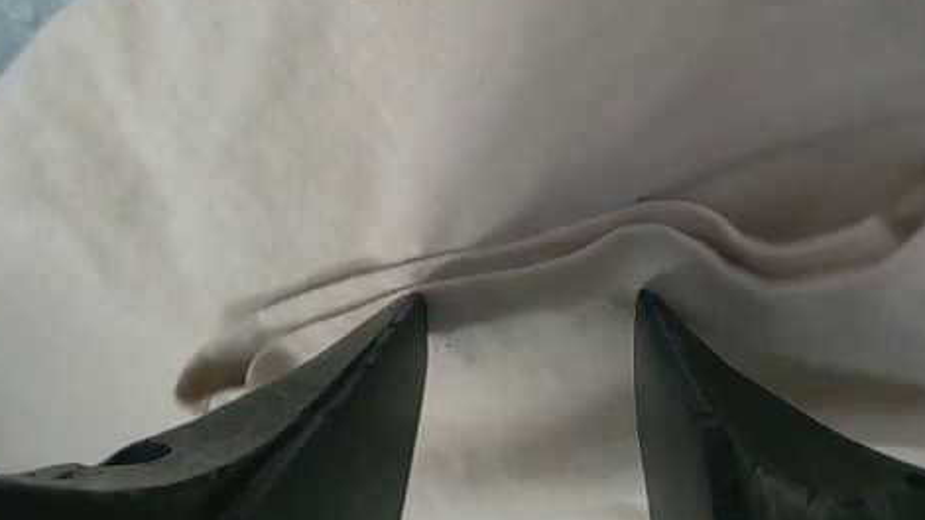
Lining my fingers up with the wrinkled tan cloth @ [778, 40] takes a sideways move of 4 cm to the right.
The image puts the wrinkled tan cloth at a depth of 12 cm.
